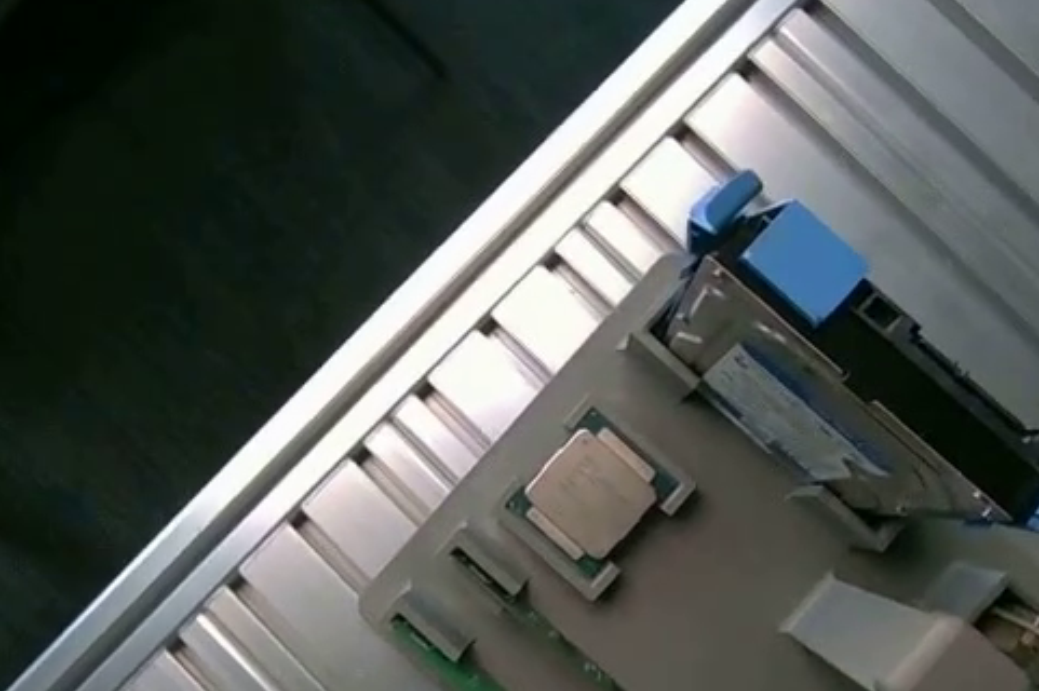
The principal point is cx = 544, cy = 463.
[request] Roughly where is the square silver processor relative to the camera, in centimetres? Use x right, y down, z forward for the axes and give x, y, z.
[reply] (2.0, 1.1, 34.8)
